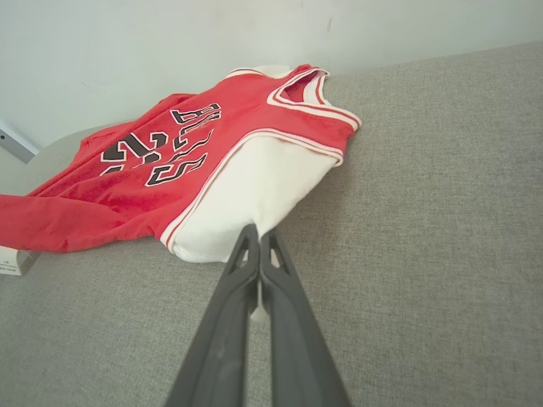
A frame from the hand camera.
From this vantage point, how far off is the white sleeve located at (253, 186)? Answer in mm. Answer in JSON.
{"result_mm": 136}
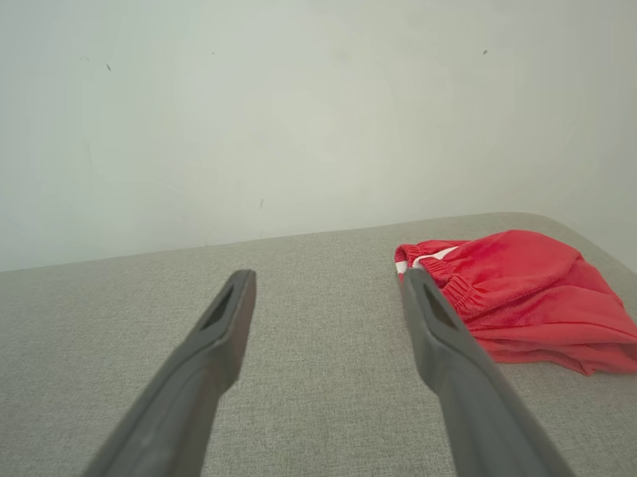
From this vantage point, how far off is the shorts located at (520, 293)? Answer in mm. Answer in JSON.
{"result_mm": 254}
